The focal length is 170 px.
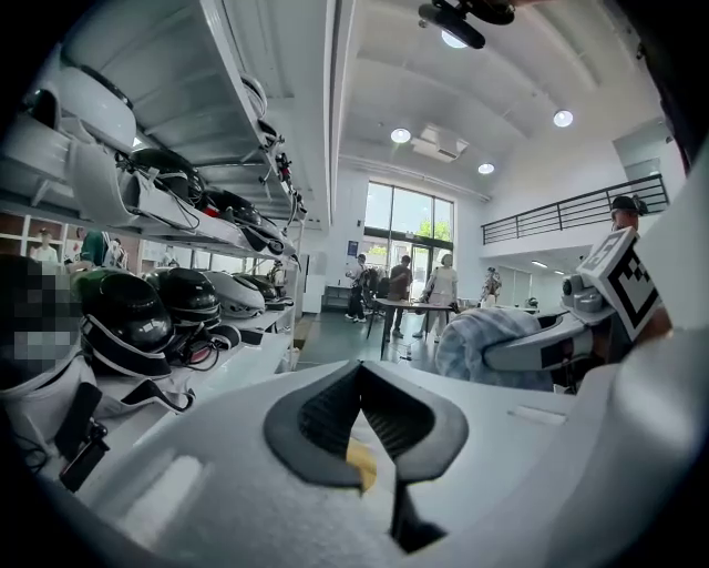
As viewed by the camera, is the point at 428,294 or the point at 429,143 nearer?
the point at 428,294

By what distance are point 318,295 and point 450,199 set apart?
584.7 centimetres

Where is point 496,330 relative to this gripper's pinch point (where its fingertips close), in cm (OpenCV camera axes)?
(12.9, -0.6, 2.3)

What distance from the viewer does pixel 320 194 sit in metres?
2.52

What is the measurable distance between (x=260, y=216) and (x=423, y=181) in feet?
19.53

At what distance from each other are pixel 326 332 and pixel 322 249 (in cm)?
248.7

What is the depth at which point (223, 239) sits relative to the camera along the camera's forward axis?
43.1 cm

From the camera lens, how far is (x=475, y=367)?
0.447ft

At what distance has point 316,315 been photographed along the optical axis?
14.161 feet

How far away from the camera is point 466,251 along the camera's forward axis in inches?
214.17

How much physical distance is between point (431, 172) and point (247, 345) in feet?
20.70

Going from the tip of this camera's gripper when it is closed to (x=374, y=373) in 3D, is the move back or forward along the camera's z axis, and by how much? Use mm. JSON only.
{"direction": "back", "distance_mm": 25}

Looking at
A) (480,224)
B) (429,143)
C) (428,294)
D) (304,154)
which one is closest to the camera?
(304,154)

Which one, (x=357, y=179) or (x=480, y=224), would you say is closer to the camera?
(x=357, y=179)

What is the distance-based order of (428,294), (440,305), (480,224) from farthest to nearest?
(480,224)
(428,294)
(440,305)

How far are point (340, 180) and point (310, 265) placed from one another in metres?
2.80

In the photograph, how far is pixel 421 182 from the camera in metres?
5.07

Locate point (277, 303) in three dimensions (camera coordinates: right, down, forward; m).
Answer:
(-0.572, 0.156, 1.135)

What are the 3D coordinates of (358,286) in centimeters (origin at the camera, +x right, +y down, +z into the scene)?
(3.8, 13.7, 460.1)

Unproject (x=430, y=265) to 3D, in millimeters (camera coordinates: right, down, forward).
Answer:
(2539, -558, 5514)

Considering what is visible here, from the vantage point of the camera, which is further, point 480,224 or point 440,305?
point 480,224

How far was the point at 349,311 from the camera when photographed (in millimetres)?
4491

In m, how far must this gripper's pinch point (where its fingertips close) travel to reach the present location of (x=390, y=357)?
2.31

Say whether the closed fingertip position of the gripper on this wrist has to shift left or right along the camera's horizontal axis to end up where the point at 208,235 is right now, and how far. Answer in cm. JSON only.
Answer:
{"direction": "left", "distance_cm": 41.3}

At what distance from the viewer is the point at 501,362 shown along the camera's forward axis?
0.12m

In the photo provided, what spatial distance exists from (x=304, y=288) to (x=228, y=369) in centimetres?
352.7

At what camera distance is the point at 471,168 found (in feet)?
14.31
